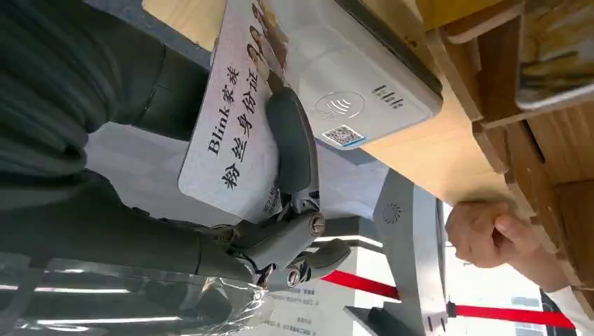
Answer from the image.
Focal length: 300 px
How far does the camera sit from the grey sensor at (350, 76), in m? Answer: Around 0.164 m.
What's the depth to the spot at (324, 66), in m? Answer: Roughly 0.161 m from the viewpoint.
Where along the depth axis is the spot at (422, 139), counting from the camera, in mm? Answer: Maybe 262 mm.
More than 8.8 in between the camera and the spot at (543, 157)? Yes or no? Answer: No.
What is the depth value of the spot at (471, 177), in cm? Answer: The spot at (471, 177) sits about 31.8 cm away.
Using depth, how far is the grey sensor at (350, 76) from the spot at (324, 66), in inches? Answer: About 0.6 in, straight-line.
